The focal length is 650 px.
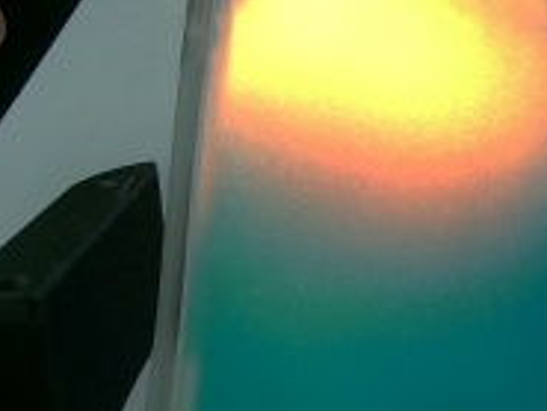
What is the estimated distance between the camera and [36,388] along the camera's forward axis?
7.0 cm

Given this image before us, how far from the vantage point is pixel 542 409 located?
0.247ft

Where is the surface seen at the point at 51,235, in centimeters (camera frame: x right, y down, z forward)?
(-2.5, 0.3, 7.9)

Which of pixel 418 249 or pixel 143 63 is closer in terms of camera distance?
pixel 418 249

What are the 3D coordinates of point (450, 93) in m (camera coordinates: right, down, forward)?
(0.023, -0.015, 0.082)

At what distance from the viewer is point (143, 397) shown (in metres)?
0.23

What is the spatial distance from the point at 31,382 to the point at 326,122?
46mm

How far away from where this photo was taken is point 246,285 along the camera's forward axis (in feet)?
0.28

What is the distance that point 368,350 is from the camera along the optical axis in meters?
0.08

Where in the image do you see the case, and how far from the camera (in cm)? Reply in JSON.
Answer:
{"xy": [421, 303], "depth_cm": 8.0}

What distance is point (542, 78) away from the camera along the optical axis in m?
0.08

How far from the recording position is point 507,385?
0.251 feet

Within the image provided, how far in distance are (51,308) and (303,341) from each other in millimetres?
30

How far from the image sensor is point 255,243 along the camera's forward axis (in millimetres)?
84

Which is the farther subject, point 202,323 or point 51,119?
point 51,119

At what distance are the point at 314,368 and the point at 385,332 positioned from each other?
0.40 inches

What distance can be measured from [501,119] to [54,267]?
5.6 cm
